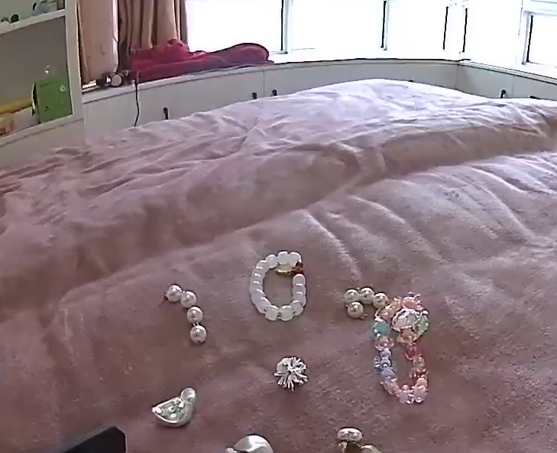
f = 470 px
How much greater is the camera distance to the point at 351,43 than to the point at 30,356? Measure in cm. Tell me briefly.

Close to 231.6 centimetres.

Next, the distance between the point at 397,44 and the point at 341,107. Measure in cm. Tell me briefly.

Around 200.6 centimetres, point to point.

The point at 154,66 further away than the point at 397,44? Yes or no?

No

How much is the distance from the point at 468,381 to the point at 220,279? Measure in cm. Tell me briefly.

I get 20.4 centimetres.

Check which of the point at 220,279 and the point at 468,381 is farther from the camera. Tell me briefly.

The point at 220,279 is further away.

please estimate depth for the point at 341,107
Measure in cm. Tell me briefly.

Close to 104.8 centimetres.

